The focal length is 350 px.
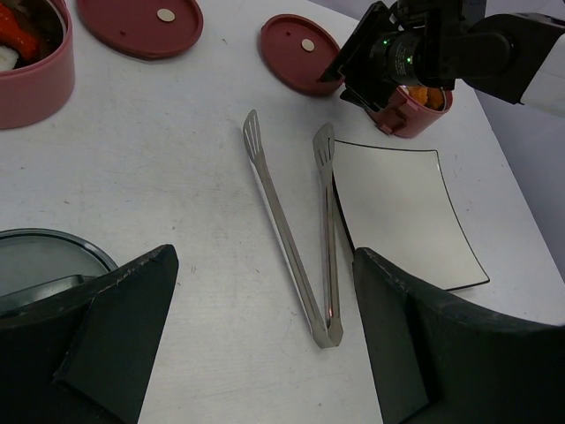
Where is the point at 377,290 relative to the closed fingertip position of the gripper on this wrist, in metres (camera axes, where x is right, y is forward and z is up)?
(0.038, -0.037, -0.008)

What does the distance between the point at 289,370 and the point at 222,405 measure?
0.231 feet

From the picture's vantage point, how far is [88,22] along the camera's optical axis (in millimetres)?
381

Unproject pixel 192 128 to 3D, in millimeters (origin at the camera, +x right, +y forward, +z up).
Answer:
(-95, 397, 99)

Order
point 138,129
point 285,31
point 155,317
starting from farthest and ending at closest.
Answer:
point 285,31 → point 138,129 → point 155,317

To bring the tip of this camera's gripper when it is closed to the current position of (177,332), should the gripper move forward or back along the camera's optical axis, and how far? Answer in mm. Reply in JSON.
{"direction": "forward", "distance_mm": 152}

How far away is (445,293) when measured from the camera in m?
0.094

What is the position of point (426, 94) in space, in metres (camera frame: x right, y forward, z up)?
(0.254, 0.580, 0.203)

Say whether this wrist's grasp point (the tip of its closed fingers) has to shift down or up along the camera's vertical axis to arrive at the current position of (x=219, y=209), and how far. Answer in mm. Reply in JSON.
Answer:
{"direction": "up", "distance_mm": 23}

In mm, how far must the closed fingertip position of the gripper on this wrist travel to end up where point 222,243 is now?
211

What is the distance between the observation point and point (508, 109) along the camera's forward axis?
2.444 ft

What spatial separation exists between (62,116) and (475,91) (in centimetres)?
84.7

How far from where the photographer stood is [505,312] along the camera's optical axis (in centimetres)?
50.1

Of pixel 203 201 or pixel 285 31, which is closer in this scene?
pixel 203 201

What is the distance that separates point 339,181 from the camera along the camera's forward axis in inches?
17.42

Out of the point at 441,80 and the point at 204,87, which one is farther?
the point at 204,87

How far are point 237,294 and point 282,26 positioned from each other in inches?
16.54

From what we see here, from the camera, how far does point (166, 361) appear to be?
288 mm

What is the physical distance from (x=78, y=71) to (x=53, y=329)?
378 mm

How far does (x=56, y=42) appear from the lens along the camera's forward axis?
0.322m

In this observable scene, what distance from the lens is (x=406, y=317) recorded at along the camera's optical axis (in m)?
0.088

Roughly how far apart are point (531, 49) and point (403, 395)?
29.0 cm

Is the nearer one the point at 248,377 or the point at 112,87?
the point at 248,377

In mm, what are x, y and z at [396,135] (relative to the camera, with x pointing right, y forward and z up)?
(197, 564, 130)

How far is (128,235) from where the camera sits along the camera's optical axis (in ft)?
1.040

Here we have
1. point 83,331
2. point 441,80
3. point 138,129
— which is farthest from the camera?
point 138,129

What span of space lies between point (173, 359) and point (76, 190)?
174 mm
